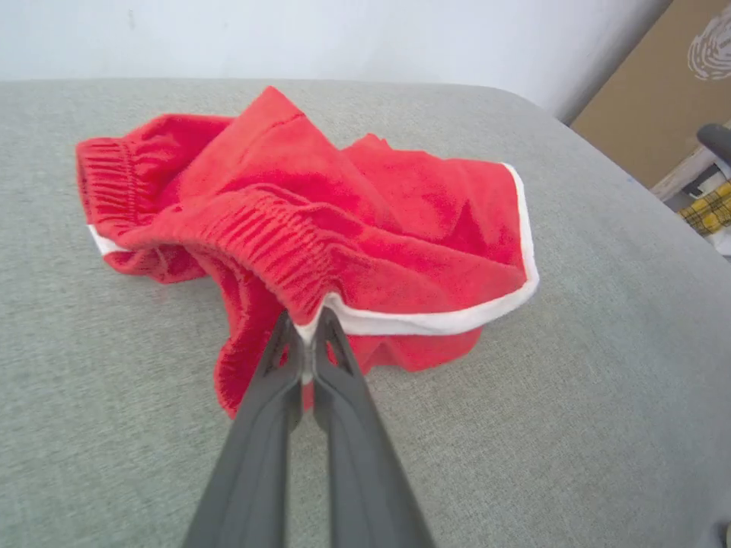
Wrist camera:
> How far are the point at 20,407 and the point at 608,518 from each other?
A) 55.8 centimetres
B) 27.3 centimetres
B
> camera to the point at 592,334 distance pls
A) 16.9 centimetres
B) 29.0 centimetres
B
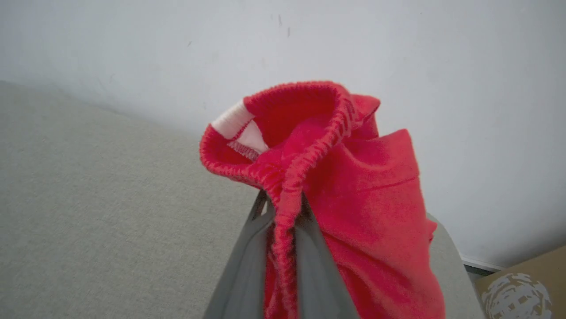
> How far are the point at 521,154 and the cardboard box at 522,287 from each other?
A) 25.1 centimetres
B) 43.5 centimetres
B
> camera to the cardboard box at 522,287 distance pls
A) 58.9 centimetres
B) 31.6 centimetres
A
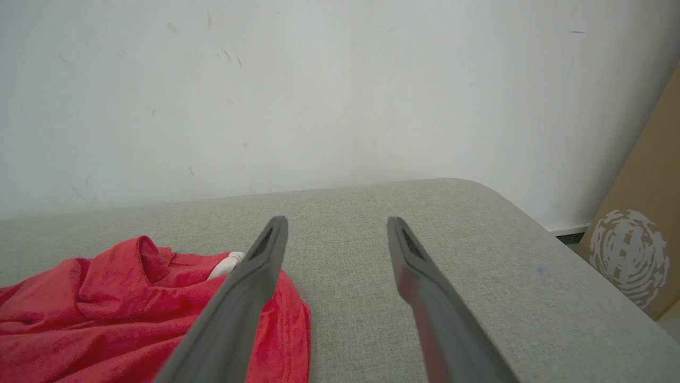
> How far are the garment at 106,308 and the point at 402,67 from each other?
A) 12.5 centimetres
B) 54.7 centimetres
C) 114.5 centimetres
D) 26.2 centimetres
B
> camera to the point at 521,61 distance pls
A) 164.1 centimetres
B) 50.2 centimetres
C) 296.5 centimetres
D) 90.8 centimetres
B
